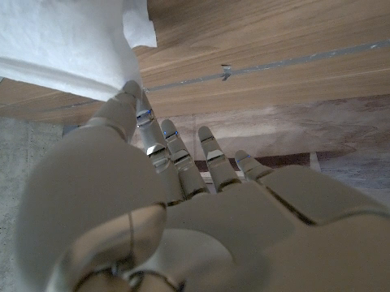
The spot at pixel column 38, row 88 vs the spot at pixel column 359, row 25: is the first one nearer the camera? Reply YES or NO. NO
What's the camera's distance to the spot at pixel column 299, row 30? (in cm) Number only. 21.2
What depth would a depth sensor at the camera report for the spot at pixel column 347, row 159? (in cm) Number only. 46.0
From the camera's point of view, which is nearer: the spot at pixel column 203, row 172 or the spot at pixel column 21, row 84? spot at pixel column 21, row 84
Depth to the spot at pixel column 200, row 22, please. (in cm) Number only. 18.7
